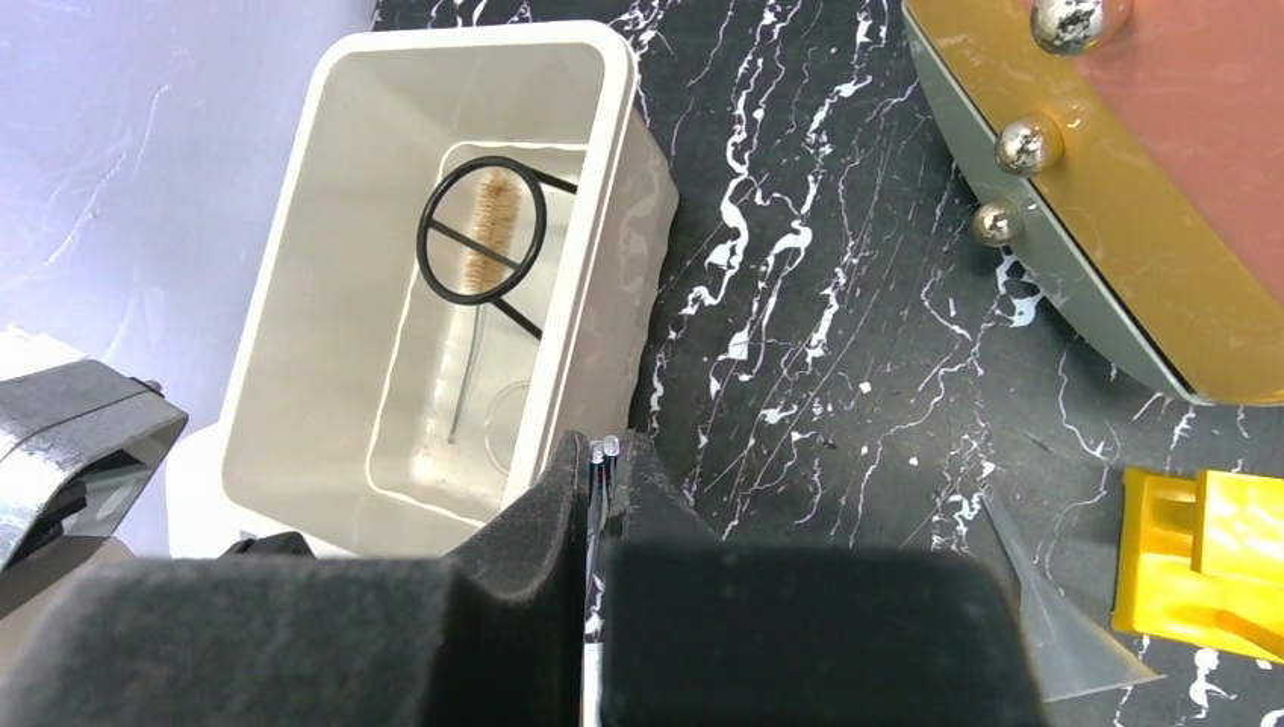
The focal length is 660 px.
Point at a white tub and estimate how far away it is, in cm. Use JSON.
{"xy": [332, 465], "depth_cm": 43.4}
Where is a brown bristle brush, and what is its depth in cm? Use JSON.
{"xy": [497, 208], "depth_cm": 48.5}
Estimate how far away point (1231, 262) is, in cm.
18.3
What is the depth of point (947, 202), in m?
0.377
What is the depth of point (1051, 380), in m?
0.343
